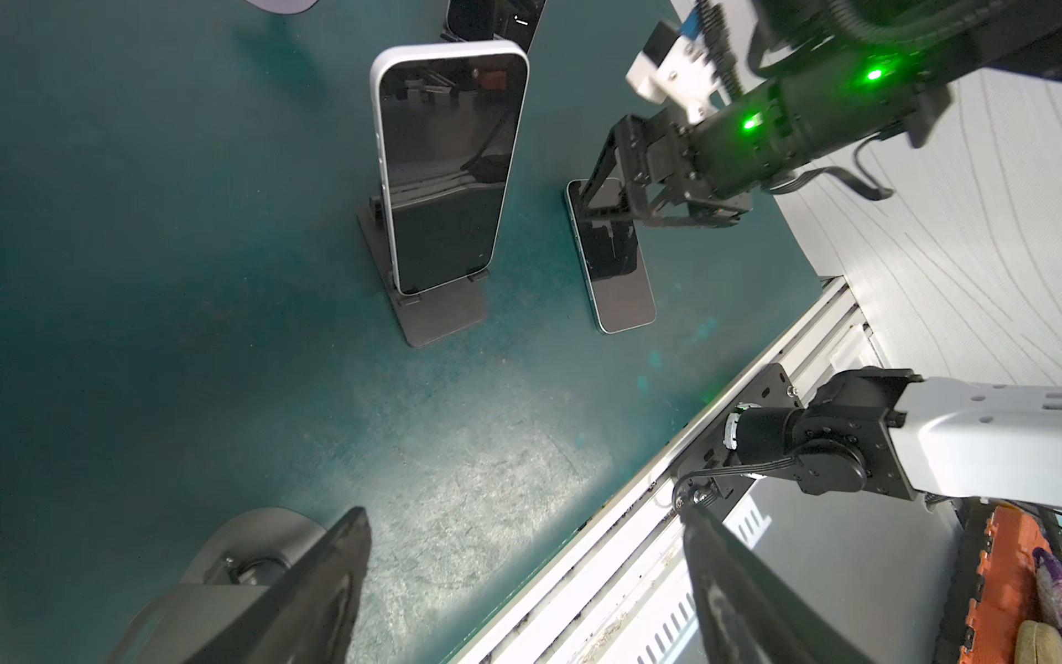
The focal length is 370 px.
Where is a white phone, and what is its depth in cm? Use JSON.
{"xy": [448, 172], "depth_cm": 19.5}
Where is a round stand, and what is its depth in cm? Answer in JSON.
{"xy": [253, 534], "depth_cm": 23.3}
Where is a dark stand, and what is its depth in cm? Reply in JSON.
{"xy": [443, 313], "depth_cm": 30.0}
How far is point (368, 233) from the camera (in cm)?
29.1
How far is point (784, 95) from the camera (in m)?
0.213
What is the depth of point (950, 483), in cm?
22.3
